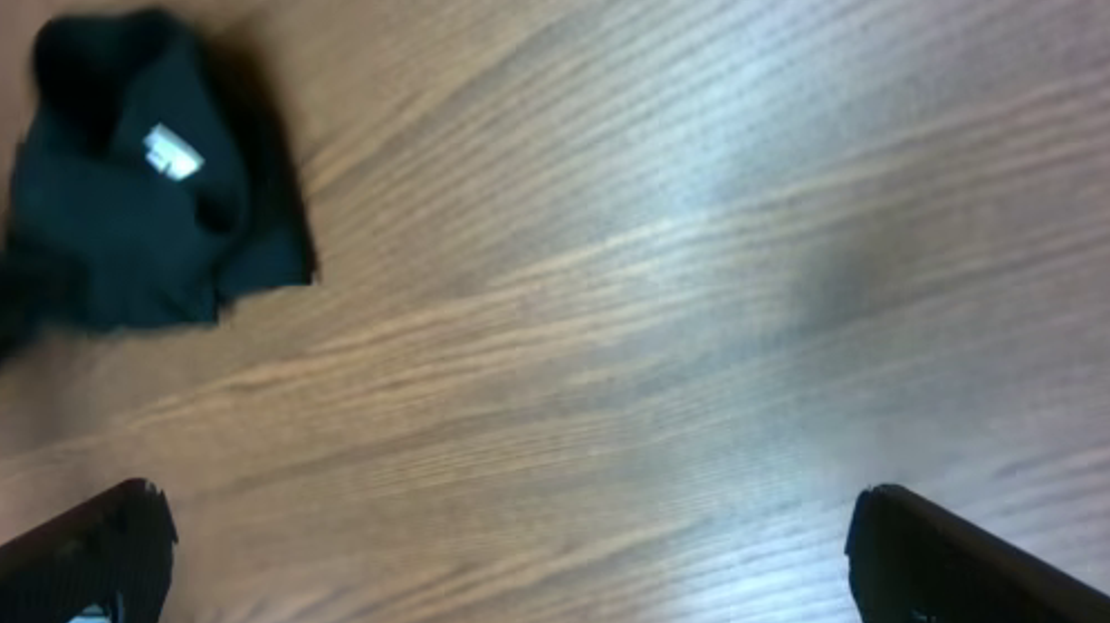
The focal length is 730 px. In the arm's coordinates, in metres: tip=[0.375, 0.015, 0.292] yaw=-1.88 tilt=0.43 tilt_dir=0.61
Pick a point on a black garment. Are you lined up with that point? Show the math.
Black garment: at (166, 246)
Going straight down, the gripper lands at: (712, 231)
Offset right in the picture ≈ -0.326 m
Offset up in the picture ≈ -0.022 m
Picture right, in the arm's axes = (cos(yaw), sin(yaw)) = (cos(-1.88), sin(-1.88)) = (-0.304, -0.953)
Picture up, in the arm's axes = (-sin(yaw), cos(yaw)) = (0.953, -0.304)
Move = offset right · picture right + offset up · picture up = -0.326 · (-0.304, -0.953) + (-0.022) · (0.953, -0.304) = (0.078, 0.317) m
New position = tip + move = (0.375, 0.015) + (0.078, 0.317) = (0.453, 0.332) m
Distance to move = √(0.078² + 0.317²) = 0.326 m
Lined up (within 0.02 m)? 0.326 ≥ 0.02, so no
